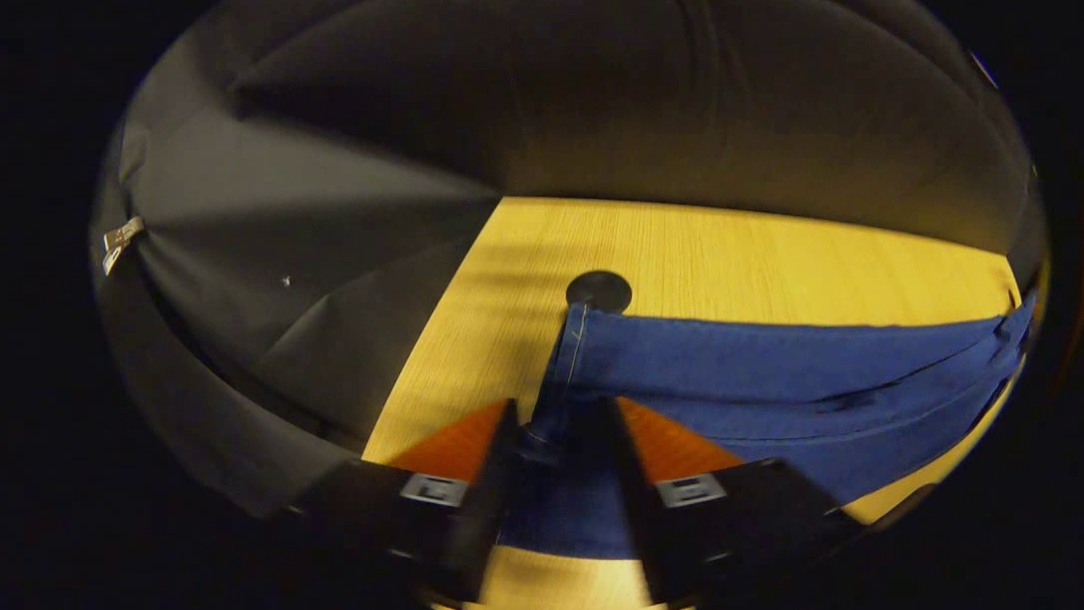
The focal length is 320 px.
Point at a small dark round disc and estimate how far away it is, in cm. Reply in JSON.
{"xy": [600, 291], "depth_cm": 28.5}
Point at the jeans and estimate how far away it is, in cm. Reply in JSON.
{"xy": [787, 372], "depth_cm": 19.3}
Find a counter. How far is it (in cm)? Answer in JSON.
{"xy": [747, 265], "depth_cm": 28.7}
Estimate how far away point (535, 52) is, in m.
0.168
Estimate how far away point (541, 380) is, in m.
0.227
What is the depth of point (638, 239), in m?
0.332
